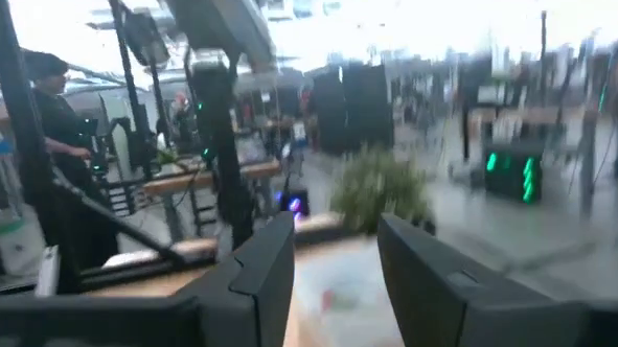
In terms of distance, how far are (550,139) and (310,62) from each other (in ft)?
10.394

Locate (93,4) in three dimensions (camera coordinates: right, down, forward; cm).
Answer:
(-234.0, -183.6, 362.0)

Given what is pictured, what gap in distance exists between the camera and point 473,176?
4190 mm

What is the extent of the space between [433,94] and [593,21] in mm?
1804

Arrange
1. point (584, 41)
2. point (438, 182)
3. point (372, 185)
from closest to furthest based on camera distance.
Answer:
1. point (372, 185)
2. point (584, 41)
3. point (438, 182)

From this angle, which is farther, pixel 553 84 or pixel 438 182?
pixel 438 182

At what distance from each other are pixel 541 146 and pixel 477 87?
1.221 meters

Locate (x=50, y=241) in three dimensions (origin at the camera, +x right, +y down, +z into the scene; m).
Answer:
(-0.512, 0.136, 0.664)

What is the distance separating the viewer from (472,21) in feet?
13.536

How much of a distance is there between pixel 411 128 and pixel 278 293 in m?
5.082

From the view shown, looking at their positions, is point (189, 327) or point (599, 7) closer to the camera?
point (189, 327)

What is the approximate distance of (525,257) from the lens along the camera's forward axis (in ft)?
7.529

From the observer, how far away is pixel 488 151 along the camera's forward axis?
359.9 cm

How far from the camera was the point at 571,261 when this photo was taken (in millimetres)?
2165

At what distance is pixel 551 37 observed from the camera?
354.7cm

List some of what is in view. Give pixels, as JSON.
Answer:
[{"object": "table", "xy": [207, 178]}]

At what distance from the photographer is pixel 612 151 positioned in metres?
3.302

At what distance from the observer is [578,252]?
7.454 ft
